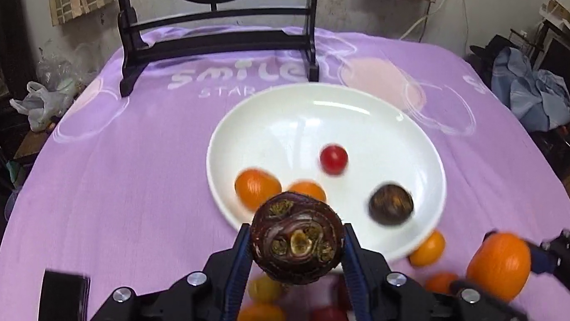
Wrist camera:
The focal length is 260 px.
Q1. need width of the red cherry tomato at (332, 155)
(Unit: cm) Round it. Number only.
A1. 3

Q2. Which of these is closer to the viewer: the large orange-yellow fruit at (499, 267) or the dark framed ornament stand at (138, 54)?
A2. large orange-yellow fruit

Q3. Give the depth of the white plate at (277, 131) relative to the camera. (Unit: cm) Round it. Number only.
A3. 31

